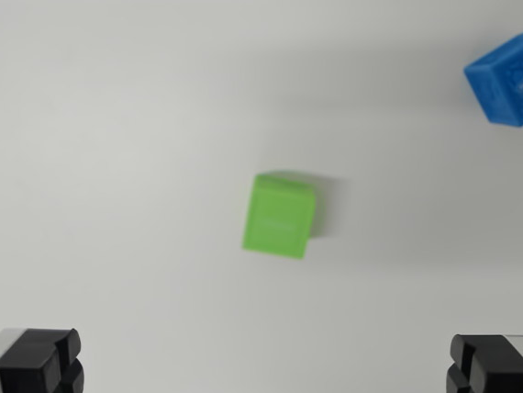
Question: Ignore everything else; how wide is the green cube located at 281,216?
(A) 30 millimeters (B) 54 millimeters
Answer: (B)

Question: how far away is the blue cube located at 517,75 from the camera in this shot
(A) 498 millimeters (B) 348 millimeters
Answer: (B)

